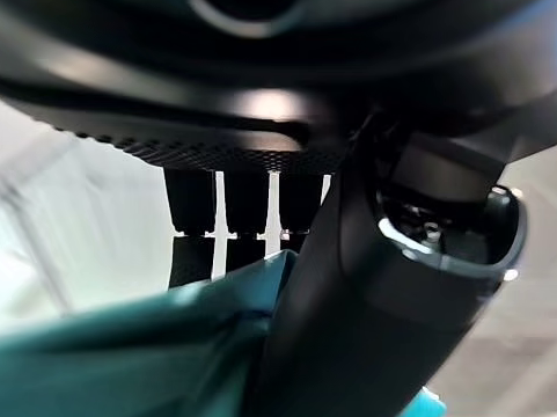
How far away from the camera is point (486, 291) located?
5.7cm

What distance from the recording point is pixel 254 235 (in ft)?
0.479

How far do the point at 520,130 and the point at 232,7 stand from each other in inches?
1.99

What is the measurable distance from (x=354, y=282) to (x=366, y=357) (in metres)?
0.018

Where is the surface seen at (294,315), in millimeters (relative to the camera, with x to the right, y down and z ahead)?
(4, 23, 75)

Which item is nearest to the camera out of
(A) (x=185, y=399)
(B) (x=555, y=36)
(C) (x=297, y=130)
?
(B) (x=555, y=36)

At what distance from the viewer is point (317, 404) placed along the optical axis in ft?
0.254

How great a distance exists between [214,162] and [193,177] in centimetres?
3.7

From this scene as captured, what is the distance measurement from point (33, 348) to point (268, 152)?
86 millimetres

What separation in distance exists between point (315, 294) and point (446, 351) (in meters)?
0.027

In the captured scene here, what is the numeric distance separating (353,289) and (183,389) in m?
0.072

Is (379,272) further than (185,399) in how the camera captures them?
No

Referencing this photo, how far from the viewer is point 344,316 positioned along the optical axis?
6.5cm

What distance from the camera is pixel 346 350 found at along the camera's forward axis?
6.9 cm

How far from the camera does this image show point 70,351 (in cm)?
9.9

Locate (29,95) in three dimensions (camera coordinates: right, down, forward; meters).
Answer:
(-0.042, -0.019, 0.062)

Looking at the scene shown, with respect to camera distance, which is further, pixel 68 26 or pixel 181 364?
pixel 181 364

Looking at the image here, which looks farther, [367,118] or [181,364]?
[181,364]

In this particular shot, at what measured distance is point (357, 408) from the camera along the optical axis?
2.97 inches

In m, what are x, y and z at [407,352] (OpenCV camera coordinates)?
(0.025, 0.028, 0.065)

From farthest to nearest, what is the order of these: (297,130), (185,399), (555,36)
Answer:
(185,399)
(297,130)
(555,36)

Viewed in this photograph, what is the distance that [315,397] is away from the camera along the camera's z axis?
0.077 m

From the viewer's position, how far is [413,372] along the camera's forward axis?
67 millimetres
